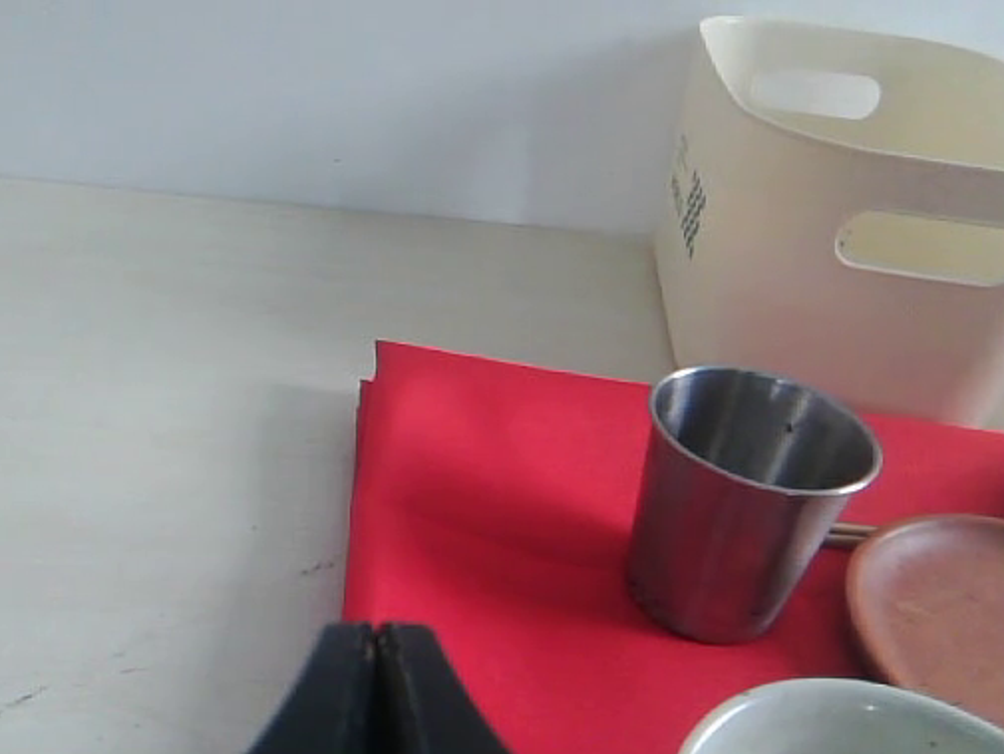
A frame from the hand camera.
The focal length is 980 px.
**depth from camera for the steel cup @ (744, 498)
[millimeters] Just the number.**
313

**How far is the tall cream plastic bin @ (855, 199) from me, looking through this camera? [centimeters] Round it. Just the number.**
42

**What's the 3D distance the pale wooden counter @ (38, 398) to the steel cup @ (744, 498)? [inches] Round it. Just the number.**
13

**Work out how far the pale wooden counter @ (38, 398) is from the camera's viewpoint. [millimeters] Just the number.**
469

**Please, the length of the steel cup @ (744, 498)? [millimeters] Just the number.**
98

